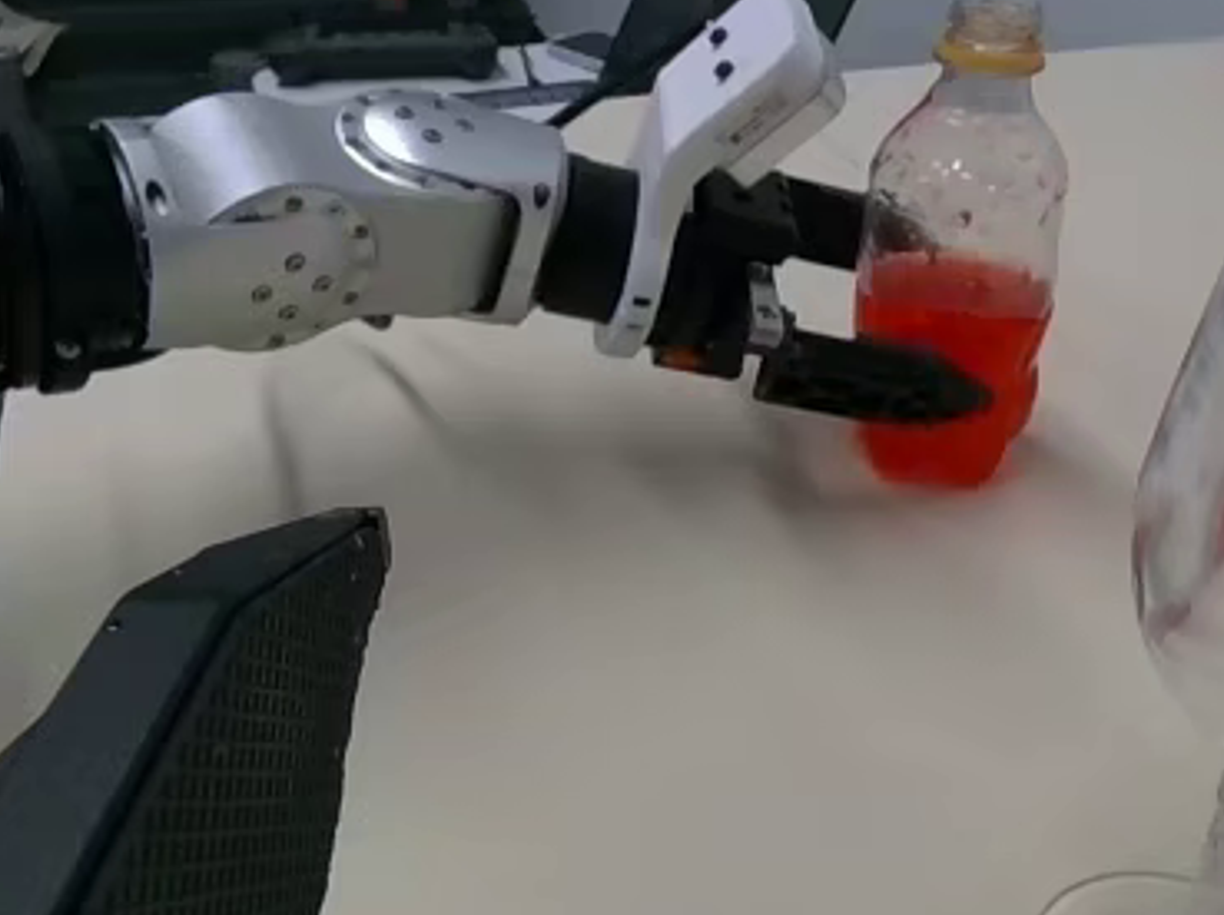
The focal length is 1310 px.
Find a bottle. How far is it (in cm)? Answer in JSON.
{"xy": [966, 183], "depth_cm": 36.6}
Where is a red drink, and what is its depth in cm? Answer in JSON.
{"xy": [973, 309], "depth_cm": 38.9}
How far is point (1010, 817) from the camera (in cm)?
31.7
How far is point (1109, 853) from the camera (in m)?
0.309
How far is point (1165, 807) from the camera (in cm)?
32.1
